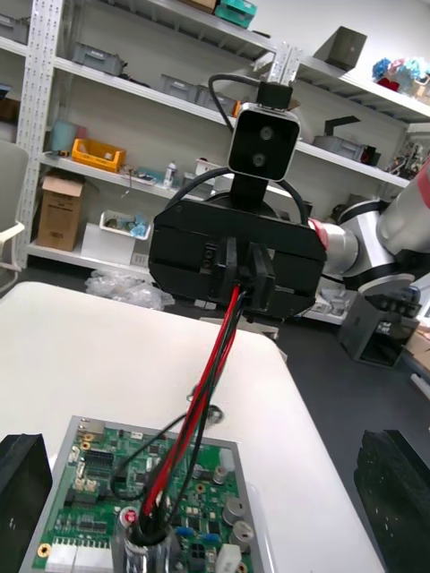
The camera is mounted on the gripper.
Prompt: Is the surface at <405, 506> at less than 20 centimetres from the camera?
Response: yes

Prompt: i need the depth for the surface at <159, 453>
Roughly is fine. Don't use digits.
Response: thirty-seven centimetres

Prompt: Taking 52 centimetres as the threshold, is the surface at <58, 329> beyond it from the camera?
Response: yes

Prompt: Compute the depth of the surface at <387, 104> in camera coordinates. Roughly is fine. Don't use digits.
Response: two hundred fifty-five centimetres

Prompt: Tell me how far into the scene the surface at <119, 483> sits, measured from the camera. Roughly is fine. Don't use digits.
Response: thirty-three centimetres

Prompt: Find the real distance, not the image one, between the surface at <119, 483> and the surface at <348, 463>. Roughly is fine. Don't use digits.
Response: one hundred seventy-three centimetres

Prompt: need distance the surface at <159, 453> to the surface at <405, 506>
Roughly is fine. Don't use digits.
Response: thirty-three centimetres

